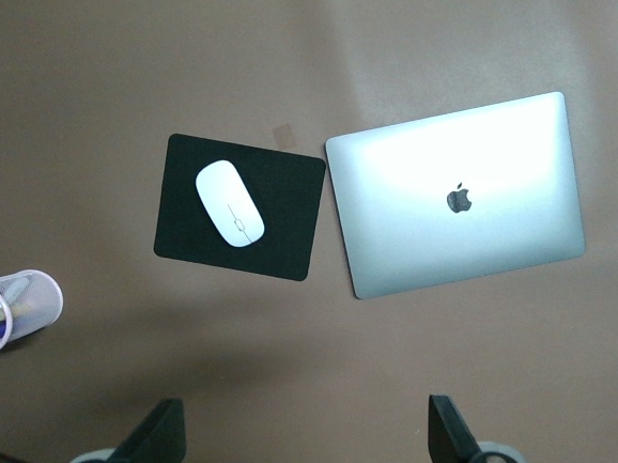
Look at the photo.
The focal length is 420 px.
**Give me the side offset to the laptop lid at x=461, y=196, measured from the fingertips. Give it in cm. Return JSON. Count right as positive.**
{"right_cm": 17.0}

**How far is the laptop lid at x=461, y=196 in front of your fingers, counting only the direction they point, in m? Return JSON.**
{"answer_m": 0.371}

